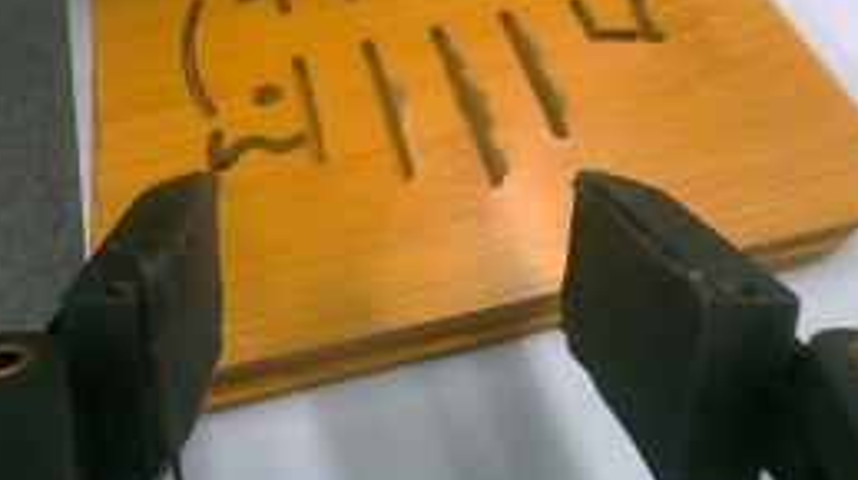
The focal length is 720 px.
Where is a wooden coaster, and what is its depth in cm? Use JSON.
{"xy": [422, 24], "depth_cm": 15.9}
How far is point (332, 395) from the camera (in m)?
0.12
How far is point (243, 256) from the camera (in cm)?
13.2
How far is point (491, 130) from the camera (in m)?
0.14
